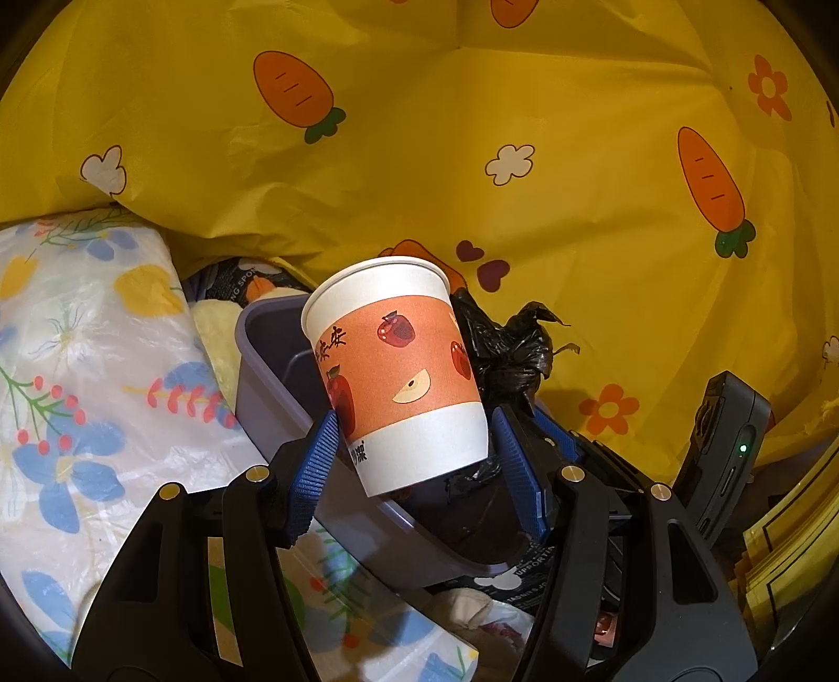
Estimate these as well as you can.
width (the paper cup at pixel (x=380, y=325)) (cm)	5
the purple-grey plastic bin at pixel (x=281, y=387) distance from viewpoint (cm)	16
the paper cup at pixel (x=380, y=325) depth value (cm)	11
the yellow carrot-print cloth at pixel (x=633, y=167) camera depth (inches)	11
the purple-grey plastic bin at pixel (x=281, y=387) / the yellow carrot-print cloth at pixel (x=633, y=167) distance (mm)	420
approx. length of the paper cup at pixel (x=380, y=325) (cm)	8
